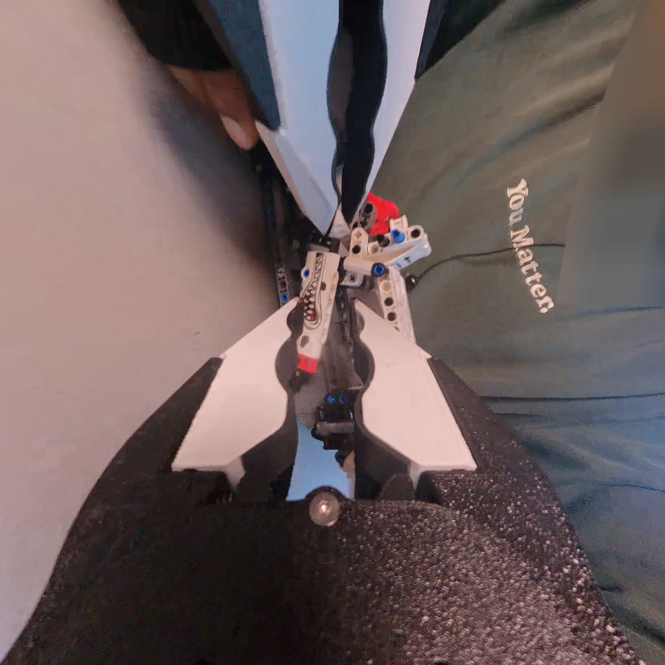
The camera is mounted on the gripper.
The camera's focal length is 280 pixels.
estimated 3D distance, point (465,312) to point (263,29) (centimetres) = 28
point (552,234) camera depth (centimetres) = 24
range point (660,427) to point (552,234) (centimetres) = 19
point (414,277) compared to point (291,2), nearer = point (291,2)
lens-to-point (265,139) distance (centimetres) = 10
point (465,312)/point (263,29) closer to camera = point (263,29)
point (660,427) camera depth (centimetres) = 24
